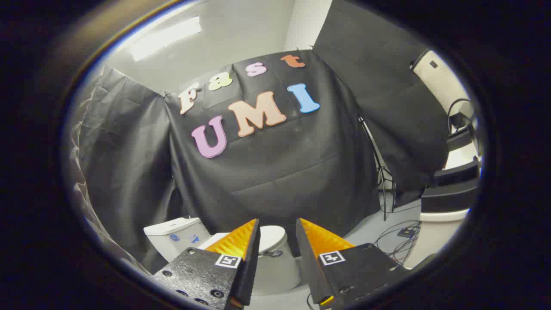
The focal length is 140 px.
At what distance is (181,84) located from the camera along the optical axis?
3.638 ft

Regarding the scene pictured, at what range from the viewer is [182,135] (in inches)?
37.61

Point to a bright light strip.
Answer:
[165,36]

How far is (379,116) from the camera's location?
0.875 metres

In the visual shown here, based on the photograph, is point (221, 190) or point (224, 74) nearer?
point (221, 190)

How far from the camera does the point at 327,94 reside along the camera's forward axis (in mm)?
986

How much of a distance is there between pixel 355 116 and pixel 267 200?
3.356ft

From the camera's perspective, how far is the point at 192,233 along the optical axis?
0.410 m

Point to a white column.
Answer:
[434,237]

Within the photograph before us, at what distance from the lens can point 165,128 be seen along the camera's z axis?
892mm

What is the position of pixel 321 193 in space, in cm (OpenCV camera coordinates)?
(27.3, 26.8, 84.9)

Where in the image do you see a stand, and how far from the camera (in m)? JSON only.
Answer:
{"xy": [380, 181], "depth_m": 1.030}

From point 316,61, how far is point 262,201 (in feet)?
5.264

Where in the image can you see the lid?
[272, 237]

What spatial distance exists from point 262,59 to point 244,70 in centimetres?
27.3

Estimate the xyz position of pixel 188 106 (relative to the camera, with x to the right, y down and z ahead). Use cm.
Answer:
(-87.1, -56.1, 102.4)

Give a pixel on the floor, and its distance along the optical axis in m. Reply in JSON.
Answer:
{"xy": [370, 233], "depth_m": 0.649}

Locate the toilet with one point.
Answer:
[275, 263]

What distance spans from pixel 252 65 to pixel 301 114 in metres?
0.852

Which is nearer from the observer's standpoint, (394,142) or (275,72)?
(394,142)

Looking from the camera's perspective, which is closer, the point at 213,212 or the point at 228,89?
the point at 213,212

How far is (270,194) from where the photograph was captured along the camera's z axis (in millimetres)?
852

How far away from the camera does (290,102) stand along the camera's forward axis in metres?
0.989
